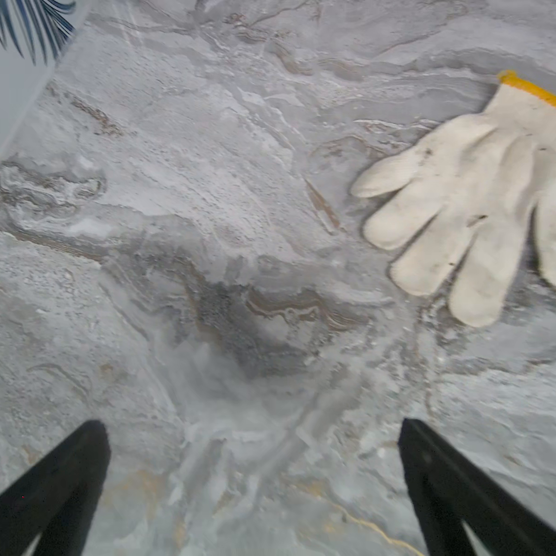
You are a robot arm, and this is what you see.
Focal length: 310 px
Before grasping the white knitted glove seen at 477,201, what lateral and vertical alignment move is needed? Use mm. Return JSON. Use signs: + is right and down.
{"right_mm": 167, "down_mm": -22}
300 millimetres forward along the gripper axis — would that still leave it short of the white knitted glove seen at 477,201? Return JSON.
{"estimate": false}
